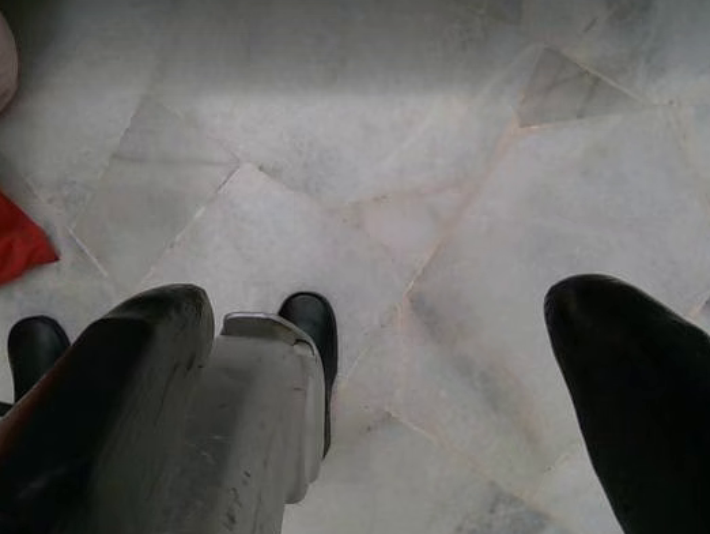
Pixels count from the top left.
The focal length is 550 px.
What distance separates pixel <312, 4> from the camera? I'd say 62.1 cm.
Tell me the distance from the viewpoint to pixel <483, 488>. Maybe 63.2 cm.
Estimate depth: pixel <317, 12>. It's roughly 62.1 cm from the lens.
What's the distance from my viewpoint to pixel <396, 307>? Depth: 62.6 cm.
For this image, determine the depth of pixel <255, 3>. Depth: 62.1 cm.
